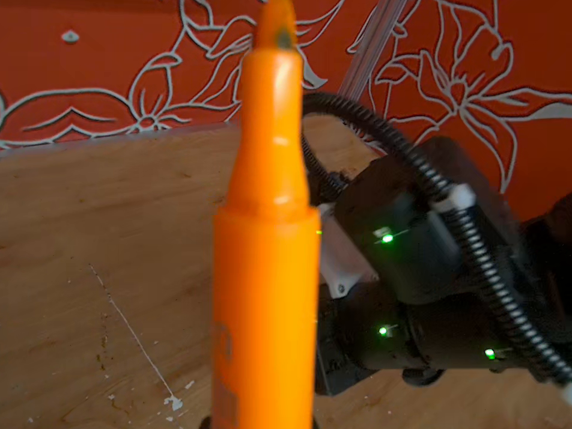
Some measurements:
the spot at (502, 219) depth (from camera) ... 205 millimetres
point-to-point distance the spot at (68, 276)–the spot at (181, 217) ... 158 millimetres
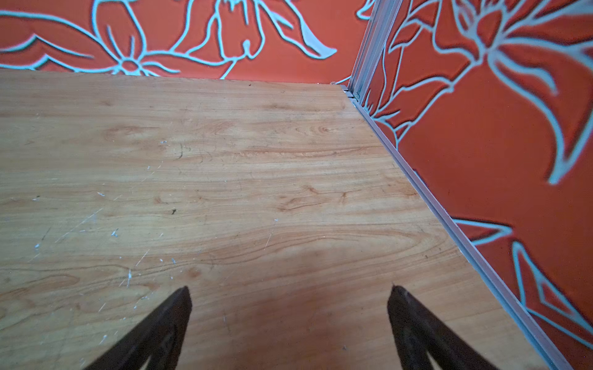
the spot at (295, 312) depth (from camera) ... 160 millimetres
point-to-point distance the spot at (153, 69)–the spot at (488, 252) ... 597 millimetres
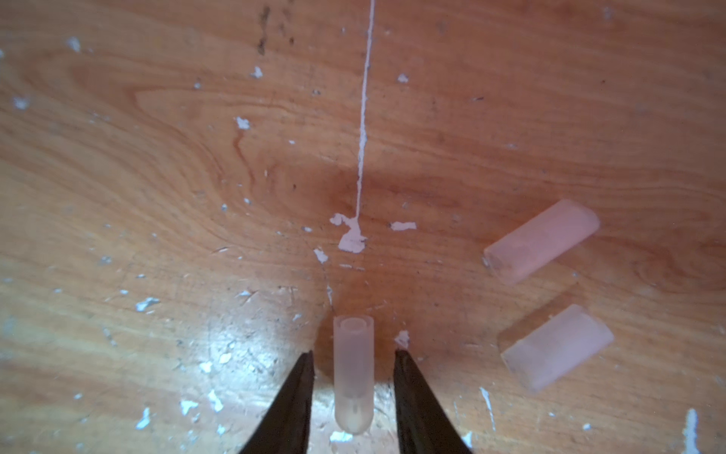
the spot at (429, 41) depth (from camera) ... 97 millimetres
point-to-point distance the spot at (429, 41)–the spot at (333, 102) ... 43 millimetres
